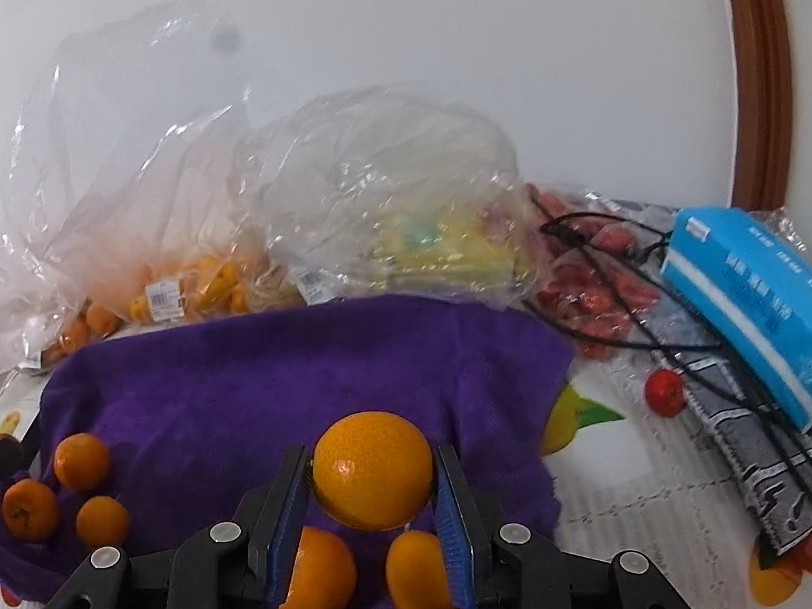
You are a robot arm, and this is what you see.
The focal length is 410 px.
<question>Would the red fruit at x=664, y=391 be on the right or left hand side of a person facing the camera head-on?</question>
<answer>left</answer>
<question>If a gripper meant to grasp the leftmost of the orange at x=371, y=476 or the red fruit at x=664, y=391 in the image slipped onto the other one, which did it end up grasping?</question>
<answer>the red fruit</answer>
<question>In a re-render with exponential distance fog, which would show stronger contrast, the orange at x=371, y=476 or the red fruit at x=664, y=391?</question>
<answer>the orange</answer>
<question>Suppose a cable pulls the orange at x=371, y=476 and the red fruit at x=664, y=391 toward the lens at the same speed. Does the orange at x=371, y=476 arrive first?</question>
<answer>yes</answer>
